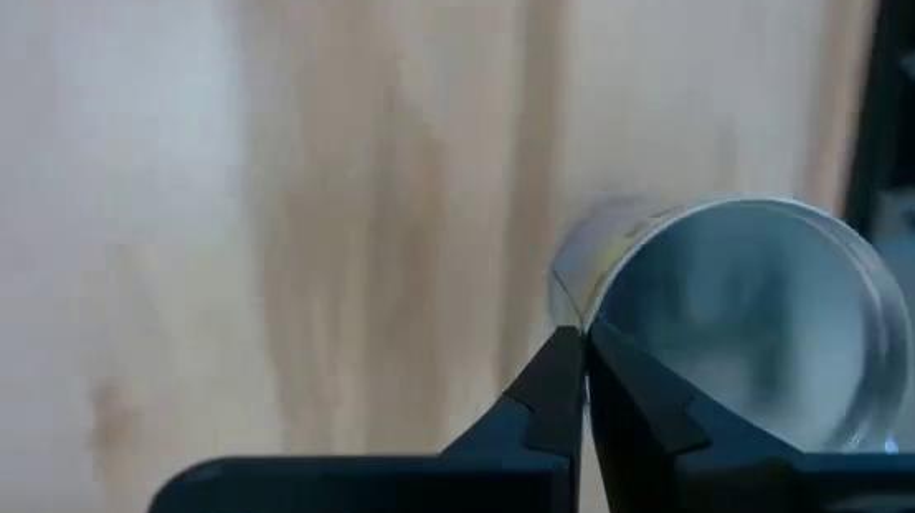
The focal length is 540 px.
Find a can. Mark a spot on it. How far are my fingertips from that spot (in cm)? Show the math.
Where the fingertips would meet: pixel (583, 350), depth: about 11.0 cm
Can: pixel (739, 284), depth: about 14.2 cm
Forward = object depth - fingertip depth = 14.2 - 11.0 = 3.2 cm
Right of the fingertips: about 4.4 cm
Down from the fingertips: about -1.2 cm
Total distance = sqrt(forward^2 + right^2 + down^2) = sqrt(3.2^2 + 4.4^2 + (-1.2)^2) = 5.6 cm
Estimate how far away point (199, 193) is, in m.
0.169
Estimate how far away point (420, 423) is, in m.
0.203
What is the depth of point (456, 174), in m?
0.187
